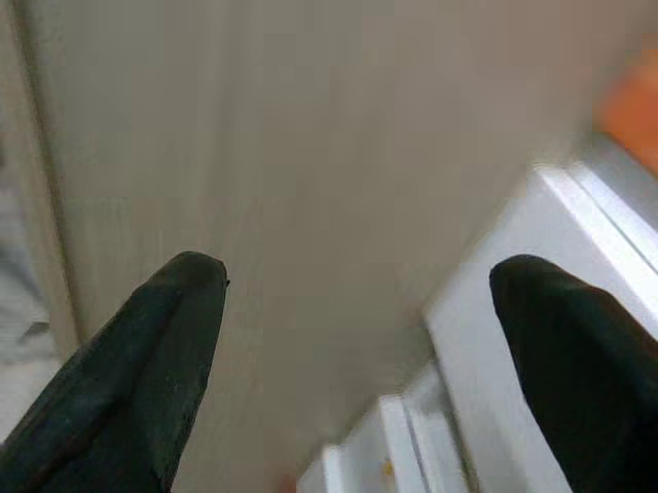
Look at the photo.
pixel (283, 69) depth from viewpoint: 0.17 m
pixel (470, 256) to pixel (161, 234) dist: 0.19 m
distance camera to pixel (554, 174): 0.23 m
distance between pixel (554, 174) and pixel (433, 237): 0.08 m
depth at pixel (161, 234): 0.23 m
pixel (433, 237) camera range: 0.26 m
